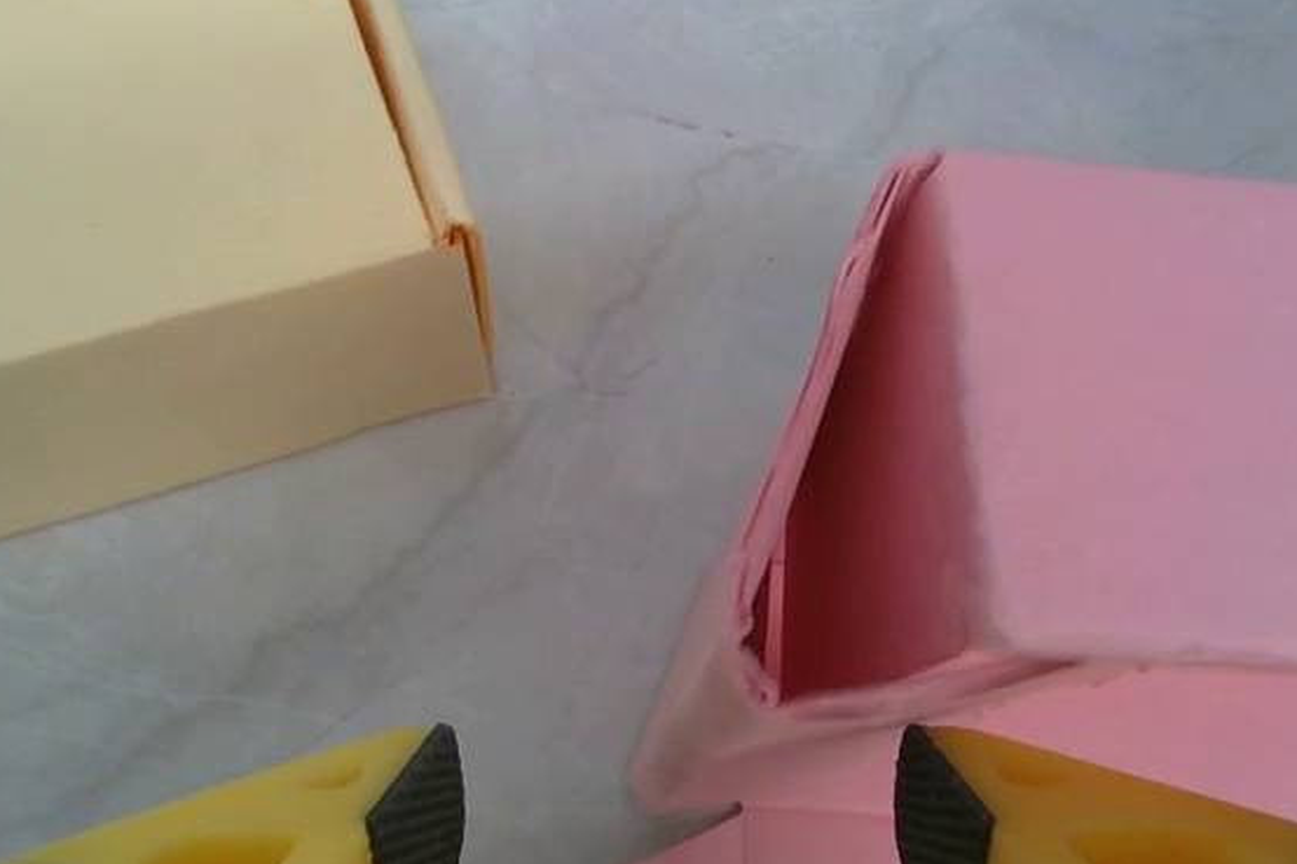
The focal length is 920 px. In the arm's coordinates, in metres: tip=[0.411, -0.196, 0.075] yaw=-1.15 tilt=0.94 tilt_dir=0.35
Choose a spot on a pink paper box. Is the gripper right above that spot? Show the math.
Pink paper box: at (1092, 506)
Where the gripper would land: (639, 823)
Offset right in the image ≈ 0.022 m
Offset up in the image ≈ 0.011 m
Image right, in the arm's axes = (cos(yaw), sin(yaw)) = (cos(-1.15), sin(-1.15)) = (0.408, -0.913)
Image up, in the arm's axes = (-sin(yaw), cos(yaw)) = (0.913, 0.408)
Move = offset right × image right + offset up × image up = 0.022 × (0.408, -0.913) + 0.011 × (0.913, 0.408) = (0.019, -0.016) m
Target = tip + move = (0.411, -0.196) + (0.019, -0.016) = (0.430, -0.212) m
Length of the move = √(0.019² + (-0.016)²) = 0.025 m
Lined up (within 0.02 m)? 0.025 ≥ 0.02, so no
